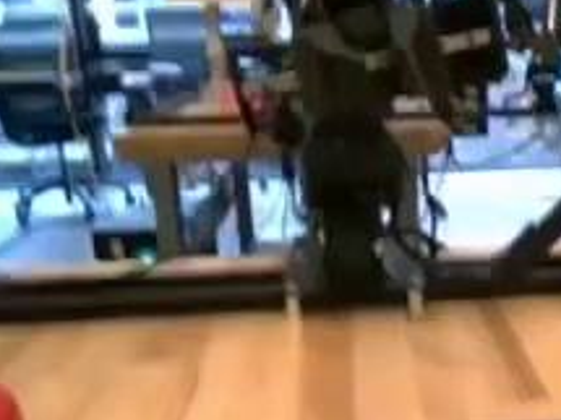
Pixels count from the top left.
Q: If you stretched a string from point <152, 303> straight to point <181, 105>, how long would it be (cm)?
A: 171.5 cm
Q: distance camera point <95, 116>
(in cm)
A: 456.9 cm
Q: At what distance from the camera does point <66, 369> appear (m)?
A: 0.676 m
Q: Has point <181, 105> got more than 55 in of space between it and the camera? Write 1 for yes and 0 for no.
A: 1
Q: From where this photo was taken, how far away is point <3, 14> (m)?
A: 4.612 m
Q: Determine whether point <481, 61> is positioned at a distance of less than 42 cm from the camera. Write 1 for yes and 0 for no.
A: 0
